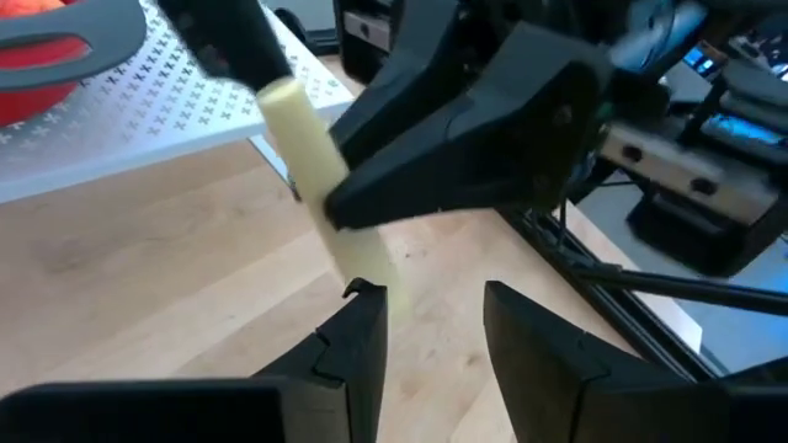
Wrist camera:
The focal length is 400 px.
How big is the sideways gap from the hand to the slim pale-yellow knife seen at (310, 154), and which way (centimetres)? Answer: 3.2 left
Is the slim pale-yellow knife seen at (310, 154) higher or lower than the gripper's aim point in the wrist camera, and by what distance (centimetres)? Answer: 3.8 up
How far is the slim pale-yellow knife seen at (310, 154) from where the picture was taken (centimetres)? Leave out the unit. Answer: 10.0
